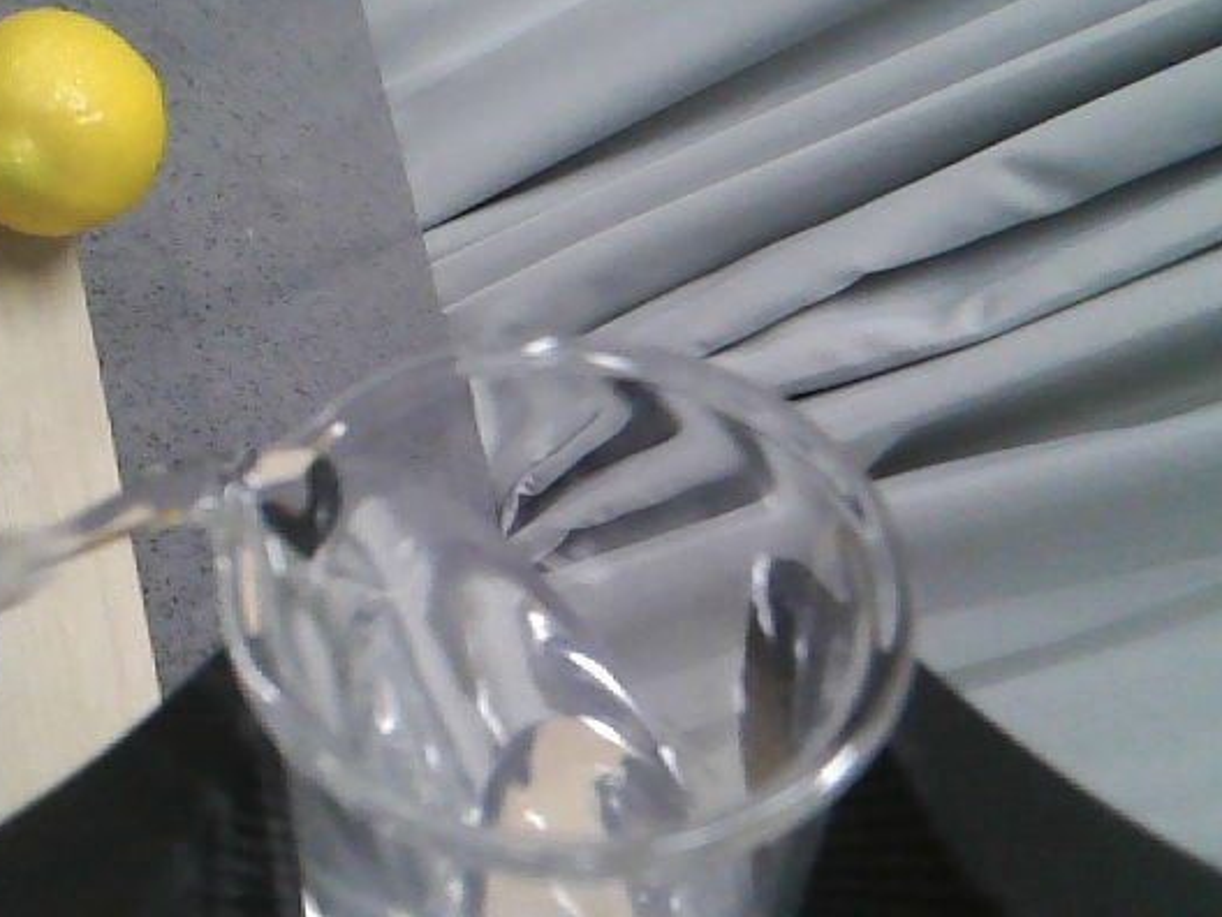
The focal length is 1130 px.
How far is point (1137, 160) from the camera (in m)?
0.592
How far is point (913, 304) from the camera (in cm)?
61.5
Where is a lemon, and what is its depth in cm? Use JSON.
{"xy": [45, 105], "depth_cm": 32.6}
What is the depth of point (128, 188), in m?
0.353
